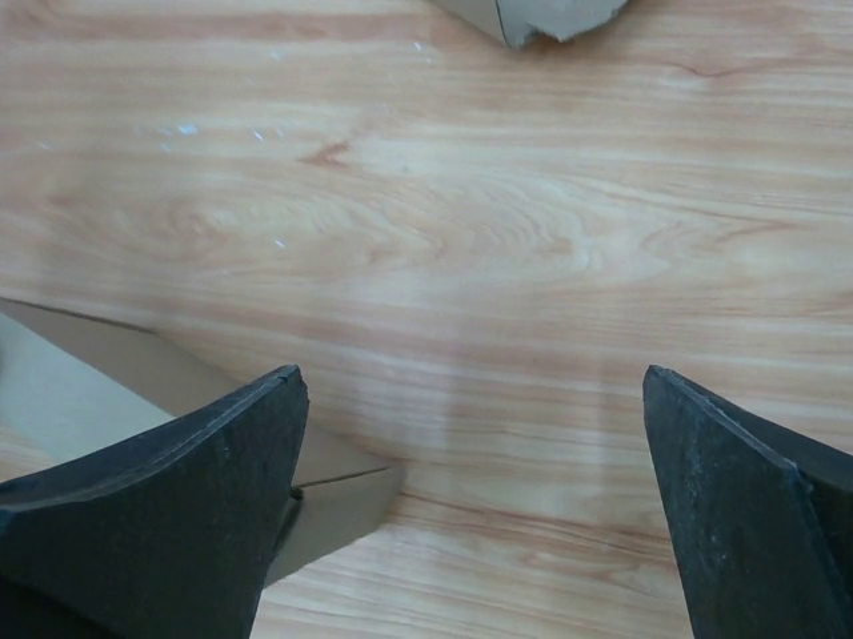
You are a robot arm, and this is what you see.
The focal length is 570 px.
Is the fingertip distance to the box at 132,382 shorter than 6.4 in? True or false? true
